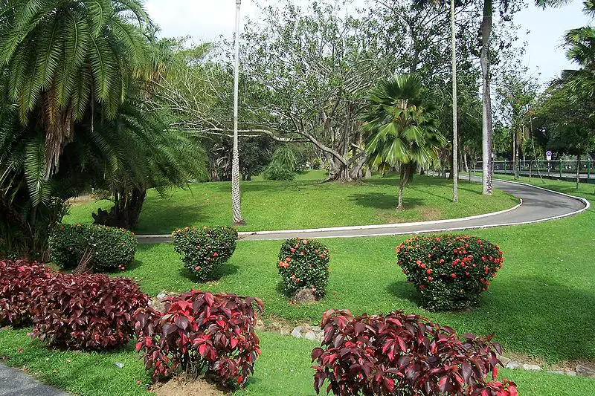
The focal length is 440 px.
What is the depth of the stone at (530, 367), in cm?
595.3
